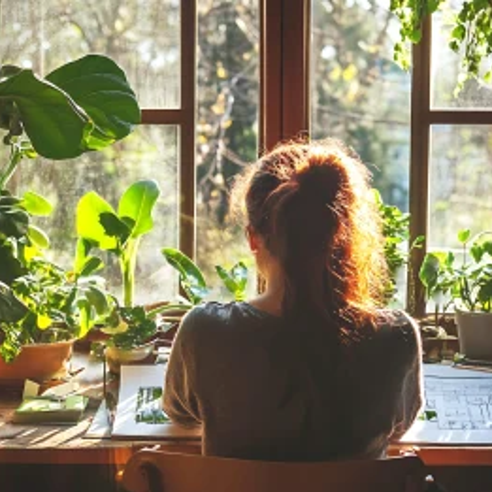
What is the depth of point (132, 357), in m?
2.24
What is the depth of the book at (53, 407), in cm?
198.9
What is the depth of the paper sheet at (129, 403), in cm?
202.1
